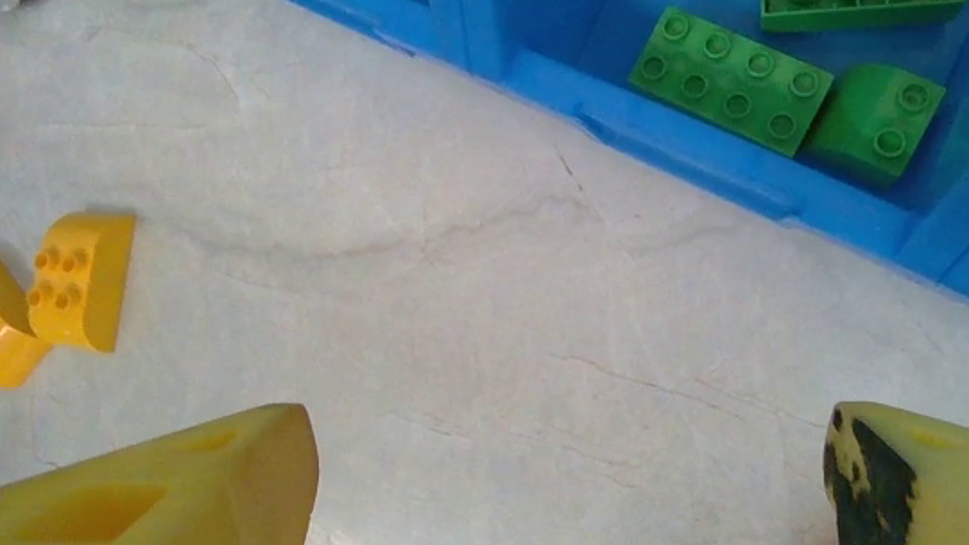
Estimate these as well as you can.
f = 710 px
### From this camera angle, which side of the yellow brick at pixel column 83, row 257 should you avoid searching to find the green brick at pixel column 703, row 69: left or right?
left

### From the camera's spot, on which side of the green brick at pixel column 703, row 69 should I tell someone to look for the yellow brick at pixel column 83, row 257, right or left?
left

